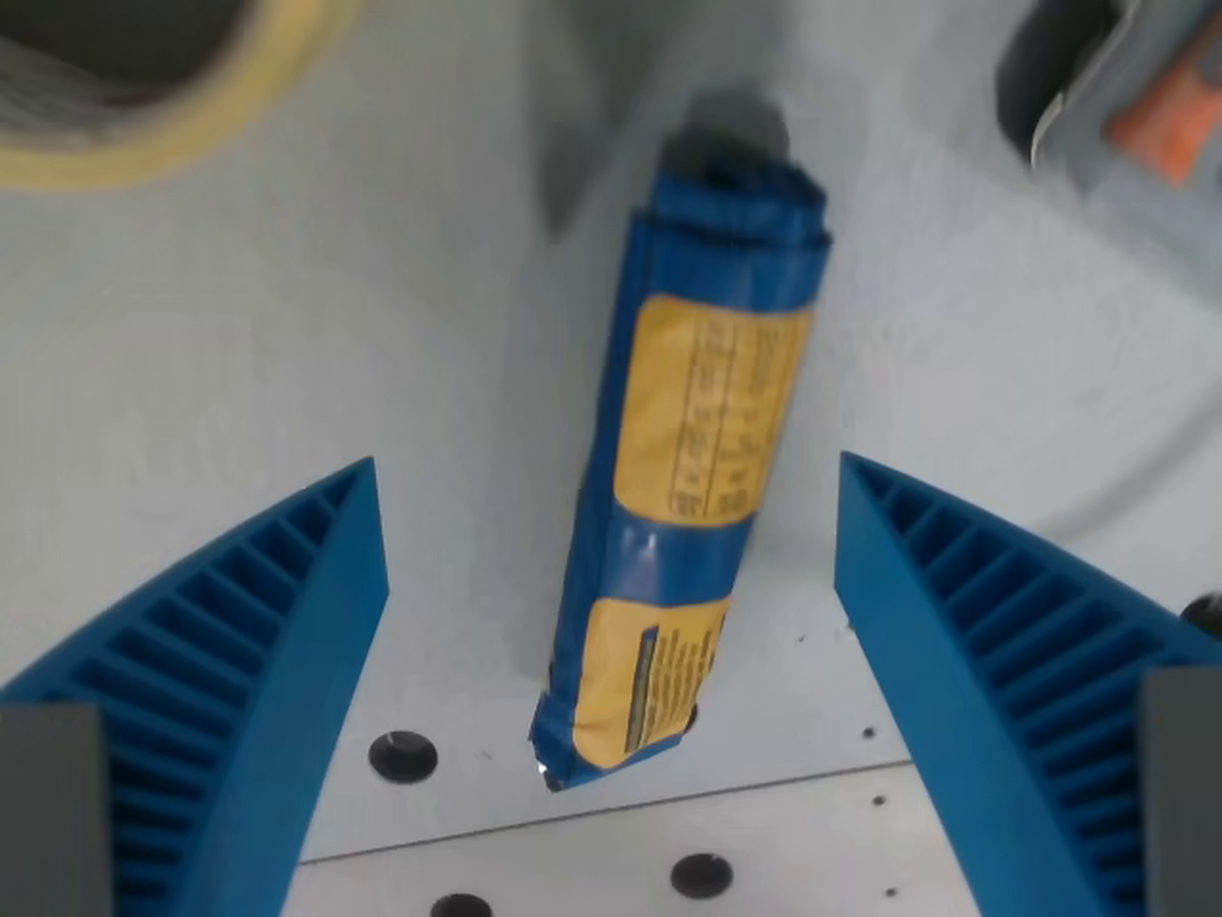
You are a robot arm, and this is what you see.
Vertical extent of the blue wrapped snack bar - 3 centimetres
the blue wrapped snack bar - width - 4 centimetres
